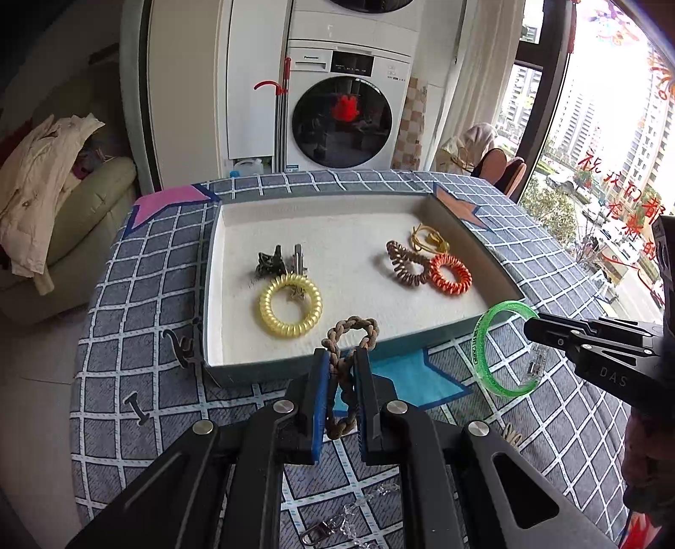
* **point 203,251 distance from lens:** 27cm
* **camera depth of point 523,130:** 98cm
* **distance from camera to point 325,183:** 42cm
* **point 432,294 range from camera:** 26cm
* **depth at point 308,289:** 22cm
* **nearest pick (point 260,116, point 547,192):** point 260,116
